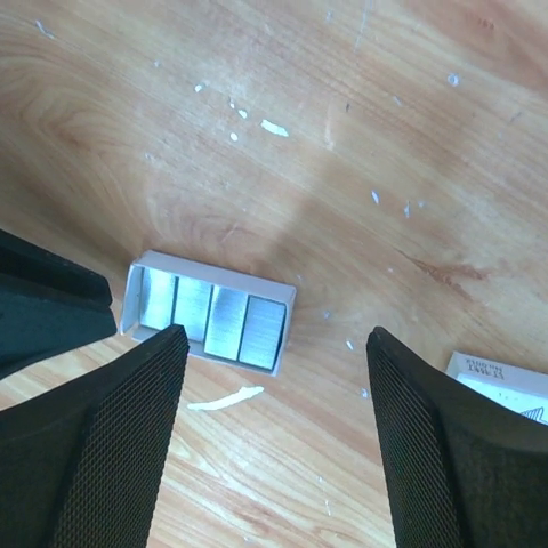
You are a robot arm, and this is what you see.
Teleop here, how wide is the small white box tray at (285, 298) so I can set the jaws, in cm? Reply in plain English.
To grasp the small white box tray at (285, 298), the gripper must open about 3.3 centimetres.
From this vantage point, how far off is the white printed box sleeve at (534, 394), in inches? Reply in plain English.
Seen from the camera, the white printed box sleeve at (534, 394) lies at a depth of 6.2 inches.
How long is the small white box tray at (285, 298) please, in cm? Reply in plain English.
Tip to tip, the small white box tray at (285, 298) measures about 5.8 centimetres.
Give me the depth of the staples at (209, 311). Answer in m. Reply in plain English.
Along the camera's viewing axis, the staples at (209, 311) is 0.170 metres out.
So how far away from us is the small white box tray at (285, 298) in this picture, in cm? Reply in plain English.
In camera coordinates, the small white box tray at (285, 298) has a depth of 16.6 centimetres.
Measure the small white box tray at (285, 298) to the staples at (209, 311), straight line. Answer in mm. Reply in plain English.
Between the small white box tray at (285, 298) and the staples at (209, 311), the distance is 27 millimetres.
